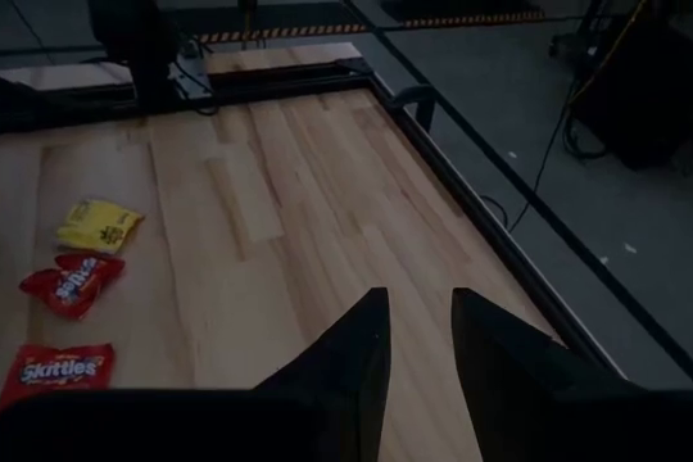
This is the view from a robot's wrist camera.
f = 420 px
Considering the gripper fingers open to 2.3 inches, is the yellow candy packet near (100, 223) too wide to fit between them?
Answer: yes
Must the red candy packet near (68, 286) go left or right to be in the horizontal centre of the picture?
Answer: right
